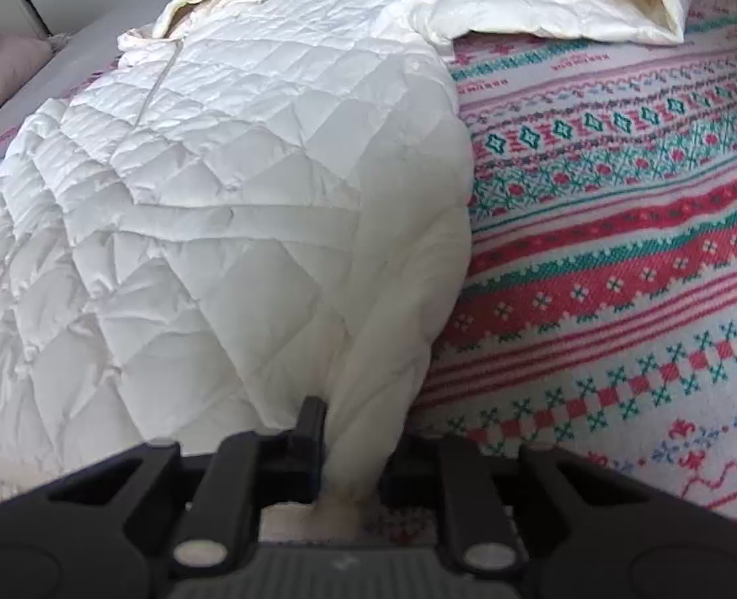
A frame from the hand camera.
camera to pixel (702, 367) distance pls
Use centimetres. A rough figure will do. 14 centimetres
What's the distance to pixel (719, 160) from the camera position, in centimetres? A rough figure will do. 19 centimetres
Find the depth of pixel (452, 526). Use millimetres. 64 millimetres
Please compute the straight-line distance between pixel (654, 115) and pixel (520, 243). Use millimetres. 122 millimetres
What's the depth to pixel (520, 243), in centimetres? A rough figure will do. 20 centimetres
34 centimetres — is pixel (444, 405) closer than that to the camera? yes
